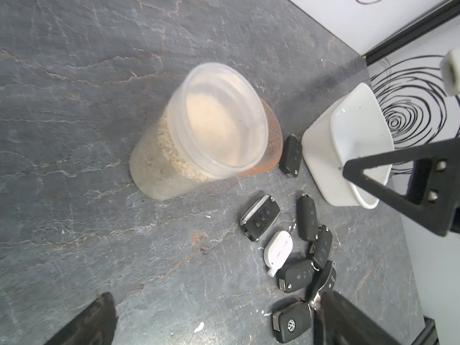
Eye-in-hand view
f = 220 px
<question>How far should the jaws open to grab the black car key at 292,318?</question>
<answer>About 3.7 cm</answer>
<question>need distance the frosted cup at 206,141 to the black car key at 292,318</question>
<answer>About 26.0 cm</answer>
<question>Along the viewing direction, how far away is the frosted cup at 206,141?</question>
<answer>About 11.8 cm</answer>
